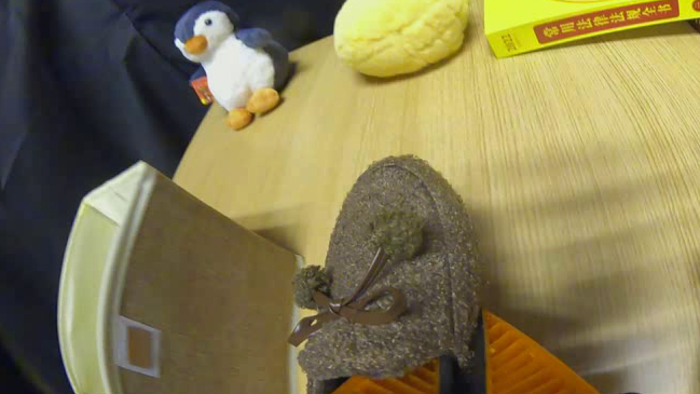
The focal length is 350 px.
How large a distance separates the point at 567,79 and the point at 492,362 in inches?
12.31

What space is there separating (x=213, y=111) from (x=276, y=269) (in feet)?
1.699

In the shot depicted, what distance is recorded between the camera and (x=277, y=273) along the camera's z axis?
302 mm

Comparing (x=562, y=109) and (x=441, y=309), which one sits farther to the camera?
(x=562, y=109)

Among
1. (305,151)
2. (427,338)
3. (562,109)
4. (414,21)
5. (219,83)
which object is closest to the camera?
(427,338)

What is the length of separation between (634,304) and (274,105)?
0.538 meters

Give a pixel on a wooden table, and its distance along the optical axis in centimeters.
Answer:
(606,136), 22.9 centimeters

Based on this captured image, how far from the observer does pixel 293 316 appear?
300 millimetres

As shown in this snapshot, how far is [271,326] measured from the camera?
0.274 meters

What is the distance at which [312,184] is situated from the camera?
1.291 ft

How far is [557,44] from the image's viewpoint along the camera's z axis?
1.012ft

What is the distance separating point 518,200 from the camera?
0.827 feet

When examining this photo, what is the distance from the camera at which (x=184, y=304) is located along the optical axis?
210mm

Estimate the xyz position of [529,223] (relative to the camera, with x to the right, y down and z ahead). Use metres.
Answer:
(0.130, 0.025, 0.237)

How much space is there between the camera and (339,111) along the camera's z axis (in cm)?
44.3

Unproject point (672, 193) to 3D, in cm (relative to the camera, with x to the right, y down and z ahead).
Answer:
(22.7, 0.2, 17.6)

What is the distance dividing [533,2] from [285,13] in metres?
0.549

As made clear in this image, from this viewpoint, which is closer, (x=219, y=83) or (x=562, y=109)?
(x=562, y=109)
